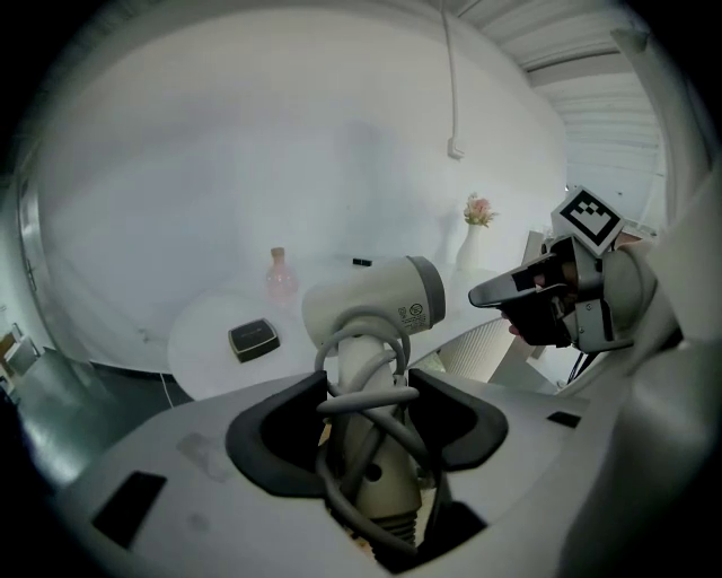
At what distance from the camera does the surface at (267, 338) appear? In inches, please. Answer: 8.7
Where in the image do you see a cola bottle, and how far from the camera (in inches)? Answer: not in this picture
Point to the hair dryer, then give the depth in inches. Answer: (373, 299), 4.6 inches
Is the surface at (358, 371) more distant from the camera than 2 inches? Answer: yes
